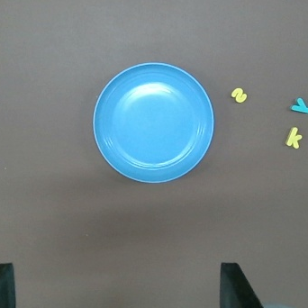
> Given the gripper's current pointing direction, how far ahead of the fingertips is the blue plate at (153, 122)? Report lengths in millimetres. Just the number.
427
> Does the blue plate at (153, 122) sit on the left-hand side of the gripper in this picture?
No
